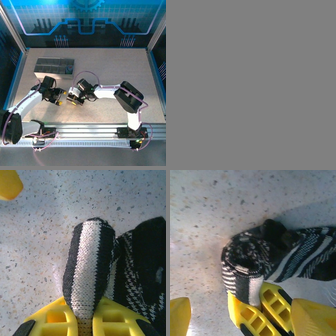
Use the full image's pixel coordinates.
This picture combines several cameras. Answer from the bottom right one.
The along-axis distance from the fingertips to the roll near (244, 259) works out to 0.04 m.
